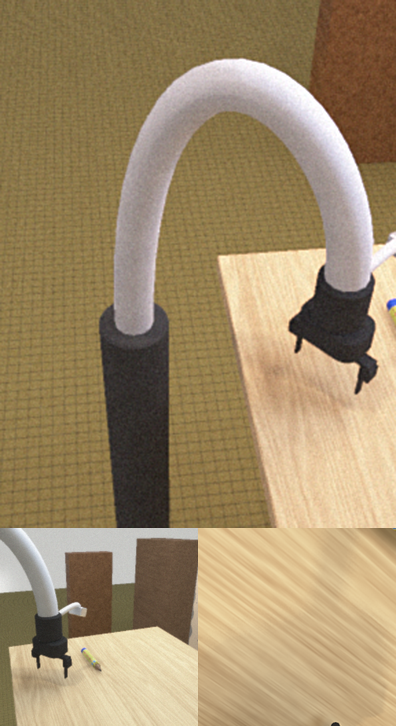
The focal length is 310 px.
Find how much deeper the spot at (258, 677) is than the spot at (291, 539) in this image. Relative to the spot at (291, 539), the spot at (258, 677) is further back by 0.8 inches.
Estimate the camera's range to the spot at (346, 607). The camera sees the spot at (346, 607) at a depth of 5.9 inches.
How far back from the lens is the spot at (375, 632)? The spot at (375, 632) is at a depth of 6.2 inches.
Is the spot at (227, 645) nearer to the camera than the spot at (357, 724), or the other way round? Of the spot at (357, 724) and the spot at (227, 645), nearest the camera position is the spot at (227, 645).
